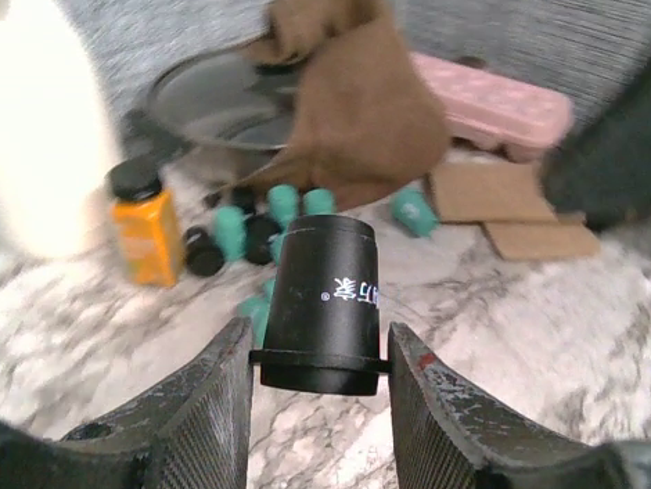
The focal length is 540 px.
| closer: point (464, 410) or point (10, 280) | point (464, 410) |
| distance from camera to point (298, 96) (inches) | 21.1 |
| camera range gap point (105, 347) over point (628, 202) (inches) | 9.4 |
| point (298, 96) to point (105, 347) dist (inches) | 11.4 |
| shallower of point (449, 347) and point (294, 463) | point (294, 463) |
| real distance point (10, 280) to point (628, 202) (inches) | 19.2 |
